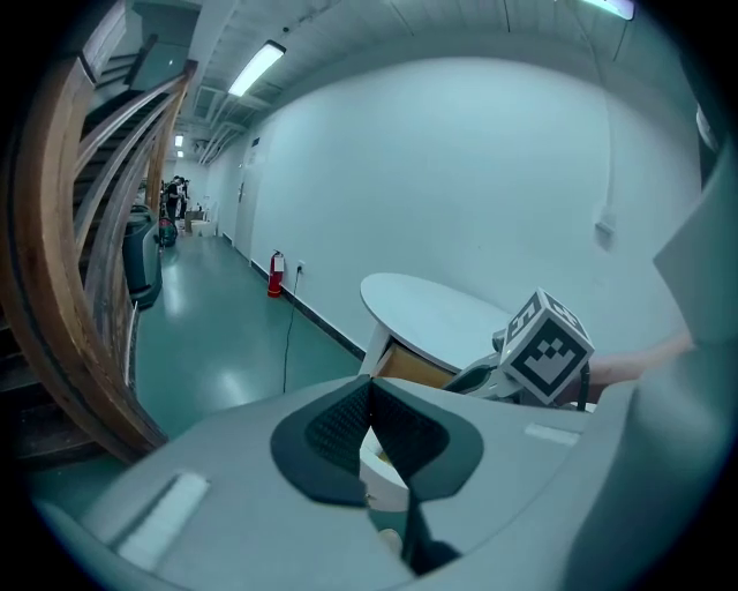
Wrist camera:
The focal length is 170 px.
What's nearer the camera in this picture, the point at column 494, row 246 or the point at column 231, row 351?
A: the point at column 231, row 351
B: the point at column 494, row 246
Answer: B: the point at column 494, row 246
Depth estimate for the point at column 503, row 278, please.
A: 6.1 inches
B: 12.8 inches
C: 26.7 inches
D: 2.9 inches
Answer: C: 26.7 inches
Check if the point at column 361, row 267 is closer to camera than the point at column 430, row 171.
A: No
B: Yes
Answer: A: No
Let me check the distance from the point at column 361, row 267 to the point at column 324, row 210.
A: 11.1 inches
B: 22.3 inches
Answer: B: 22.3 inches
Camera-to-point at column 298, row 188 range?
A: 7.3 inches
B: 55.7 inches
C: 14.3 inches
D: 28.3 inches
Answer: B: 55.7 inches
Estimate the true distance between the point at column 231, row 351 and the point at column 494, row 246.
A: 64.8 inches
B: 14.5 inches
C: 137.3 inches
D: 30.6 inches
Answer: A: 64.8 inches
